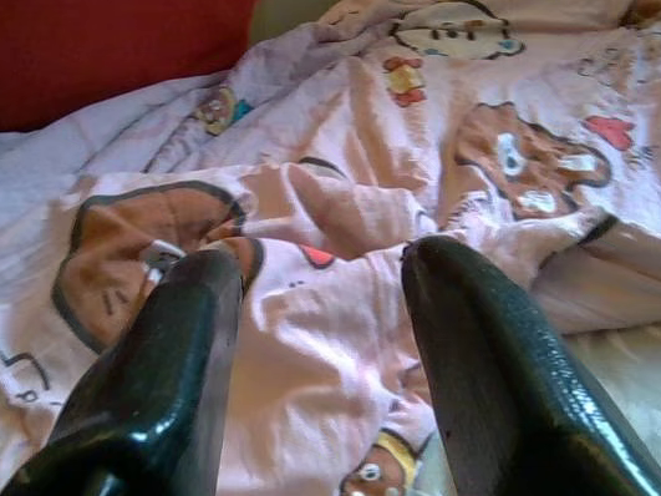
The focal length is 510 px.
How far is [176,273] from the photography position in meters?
0.082

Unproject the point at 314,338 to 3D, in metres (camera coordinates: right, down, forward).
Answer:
(-0.013, 0.067, 0.367)

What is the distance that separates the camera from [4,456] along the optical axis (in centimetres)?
33.5

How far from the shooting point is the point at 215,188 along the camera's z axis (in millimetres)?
451

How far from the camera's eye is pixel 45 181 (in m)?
0.440

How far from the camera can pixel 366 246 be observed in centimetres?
43.9

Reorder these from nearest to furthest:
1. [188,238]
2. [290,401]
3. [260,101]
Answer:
1. [290,401]
2. [188,238]
3. [260,101]

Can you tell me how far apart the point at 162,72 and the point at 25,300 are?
369mm

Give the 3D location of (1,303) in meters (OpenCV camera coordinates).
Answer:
(-0.250, 0.042, 0.368)

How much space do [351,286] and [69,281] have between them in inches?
8.65

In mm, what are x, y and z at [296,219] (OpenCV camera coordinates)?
(-32, -25, 446)

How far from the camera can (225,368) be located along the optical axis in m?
0.081

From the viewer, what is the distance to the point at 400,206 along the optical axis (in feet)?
1.525

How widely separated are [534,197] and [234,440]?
0.418 metres

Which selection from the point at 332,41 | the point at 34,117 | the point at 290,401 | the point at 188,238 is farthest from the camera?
the point at 332,41

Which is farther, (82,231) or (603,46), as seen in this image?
(603,46)

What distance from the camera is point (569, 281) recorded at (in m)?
0.443

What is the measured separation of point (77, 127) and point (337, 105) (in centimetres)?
31.7

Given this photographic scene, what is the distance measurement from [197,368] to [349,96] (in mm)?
657

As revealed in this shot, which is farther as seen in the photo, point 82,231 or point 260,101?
point 260,101

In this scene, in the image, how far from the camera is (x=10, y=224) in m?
0.391

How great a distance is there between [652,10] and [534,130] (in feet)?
1.461

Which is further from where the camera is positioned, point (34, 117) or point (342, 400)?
point (34, 117)
